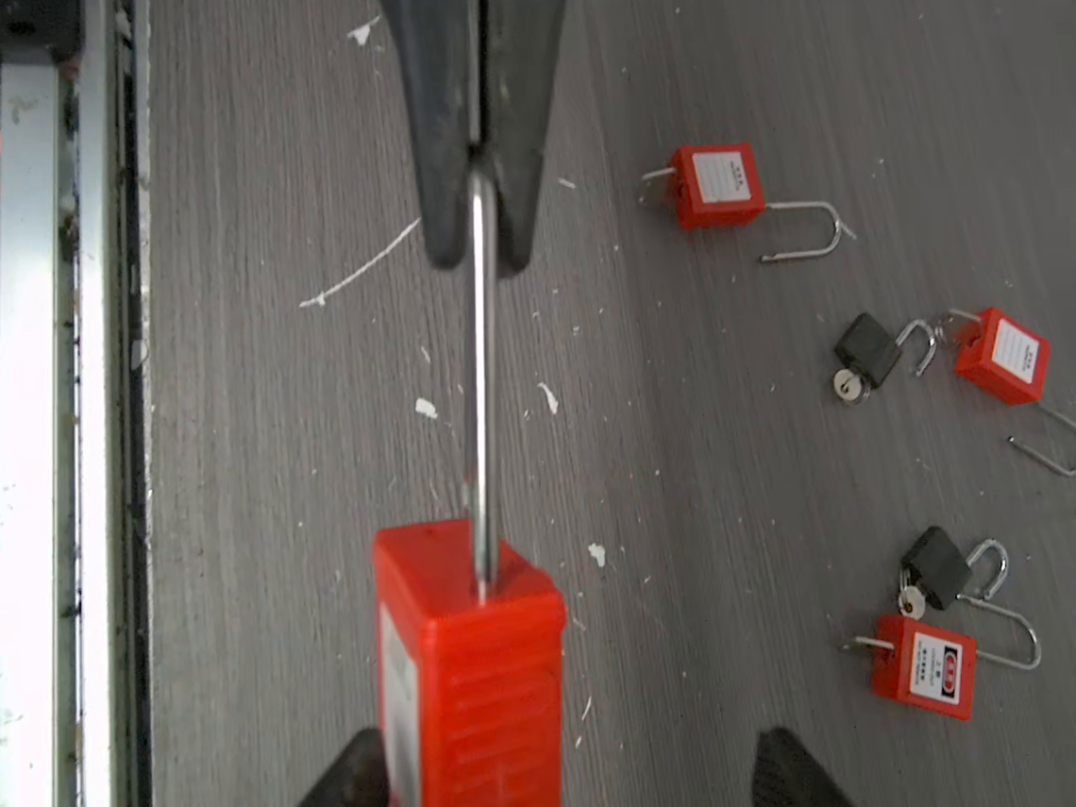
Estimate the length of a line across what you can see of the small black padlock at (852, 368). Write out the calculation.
Actual size ≈ 4.6 cm
Edge pixels: (835, 391), (885, 329)
Size in pixels = √((885 - 835)² + (391 - 329)²) = 80 px
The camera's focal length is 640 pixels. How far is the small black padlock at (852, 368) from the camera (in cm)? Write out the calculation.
Depth = focal length × actual size / size in pixels = 640 × 4.6 / 80 = 36.8 cm
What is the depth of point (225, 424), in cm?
28.1
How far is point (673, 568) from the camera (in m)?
0.32
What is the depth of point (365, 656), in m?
0.28
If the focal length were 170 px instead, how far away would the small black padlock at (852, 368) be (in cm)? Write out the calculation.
Depth = focal length × actual size / size in pixels = 170 × 4.6 / 80 = 9.8 cm
